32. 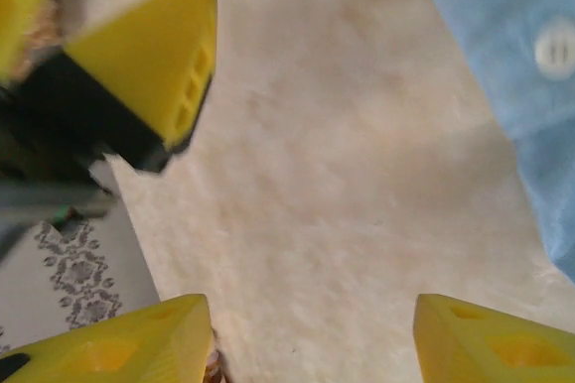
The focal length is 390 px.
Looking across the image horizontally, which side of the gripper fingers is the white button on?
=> right
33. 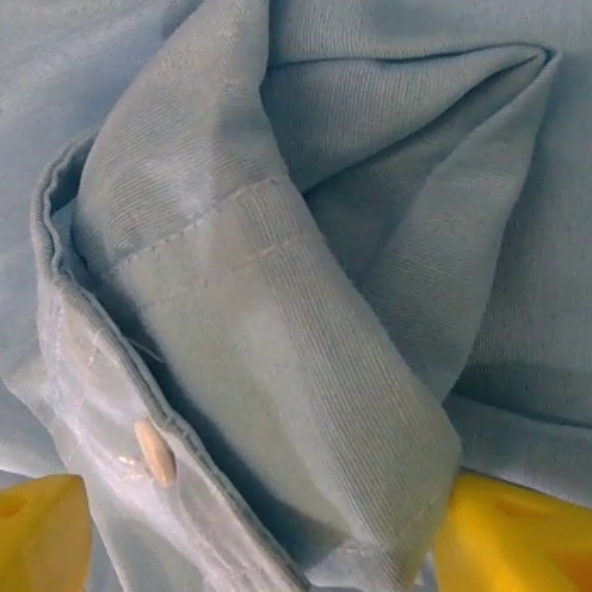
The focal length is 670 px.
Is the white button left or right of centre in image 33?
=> left
